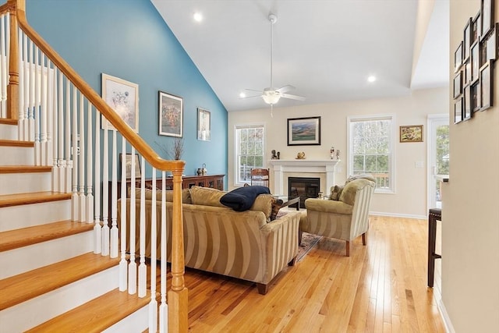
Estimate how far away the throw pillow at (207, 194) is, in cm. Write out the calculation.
Edges: (189, 189), (224, 194)
True size ≈ 36.8 cm
Size in pixels = √((224 − 189)² + (194 − 189)²) = 35 px
Focal length ≈ 260 px
Distance = focal length × true size ÷ size in pixels = 260 × 36.8 ÷ 35 = 273.4 cm
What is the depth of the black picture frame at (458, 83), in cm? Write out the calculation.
Edges: (458, 72), (457, 98)
True size ≈ 18.5 cm
Size in pixels = √((458 − 457)² + (98 − 72)²) = 26 px
Distance = focal length × true size ÷ size in pixels = 260 × 18.5 ÷ 26 = 185.0 cm
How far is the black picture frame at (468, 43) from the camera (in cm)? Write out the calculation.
Edges: (469, 18), (465, 63)
True size ≈ 28.1 cm
Size in pixels = √((469 − 465)² + (63 − 18)²) = 45 px
Distance = focal length × true size ÷ size in pixels = 260 × 28.1 ÷ 45 = 162.4 cm
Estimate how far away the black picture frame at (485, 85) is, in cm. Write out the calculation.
Edges: (486, 62), (486, 109)
True size ≈ 23.7 cm
Size in pixels = 109 − 62 = 47 px
Distance = focal length × true size ÷ size in pixels = 260 × 23.7 ÷ 47 = 131.1 cm
